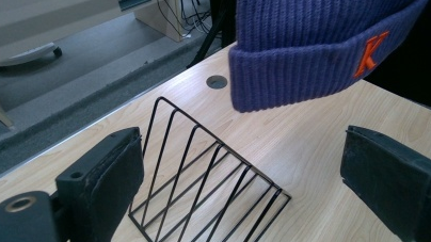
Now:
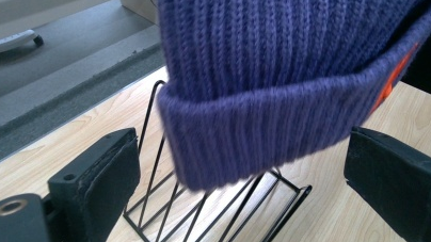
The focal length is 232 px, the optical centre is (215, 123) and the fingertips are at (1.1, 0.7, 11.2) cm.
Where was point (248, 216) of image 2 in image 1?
[238, 223]
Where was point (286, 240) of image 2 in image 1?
out of view
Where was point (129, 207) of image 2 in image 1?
[133, 208]
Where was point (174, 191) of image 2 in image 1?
[170, 197]
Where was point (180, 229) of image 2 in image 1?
[177, 230]
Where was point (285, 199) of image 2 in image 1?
[276, 205]
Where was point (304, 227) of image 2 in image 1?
[293, 231]
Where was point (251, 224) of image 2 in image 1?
[242, 229]
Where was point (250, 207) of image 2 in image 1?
[241, 213]
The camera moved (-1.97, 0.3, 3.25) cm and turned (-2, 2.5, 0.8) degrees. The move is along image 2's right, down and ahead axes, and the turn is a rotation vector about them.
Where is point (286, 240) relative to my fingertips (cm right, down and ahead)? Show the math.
Match in image 1: out of view, so can't triangulate
Depth by eye ≈ 29.4 cm
Right of the camera ≈ 9.1 cm
Down from the camera ≈ 15.0 cm
Offset = (right, down, depth) - fingertips = (9.1, 15.0, 29.4) - (1.1, 0.7, 11.2) = (8.0, 14.3, 18.2) cm
Would the fingertips close on that exact spot? no
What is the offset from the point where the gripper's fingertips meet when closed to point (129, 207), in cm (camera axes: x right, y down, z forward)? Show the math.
Match in image 1: (133, 208)
Lens distortion: small
With the camera's turn undone = (133, 208) rotated by (2, -2.5, -0.8) degrees = (124, 201)
Disparity in y = 201 - 207 = -6 px, too small to triangulate
Depth by eye ≈ 31.0 cm
Right of the camera ≈ -11.6 cm
Down from the camera ≈ 11.4 cm
Offset = (right, down, depth) - fingertips = (-11.6, 11.4, 31.0) - (1.1, 0.7, 11.2) = (-12.7, 10.7, 19.8) cm
Would the fingertips close on that exact spot? no
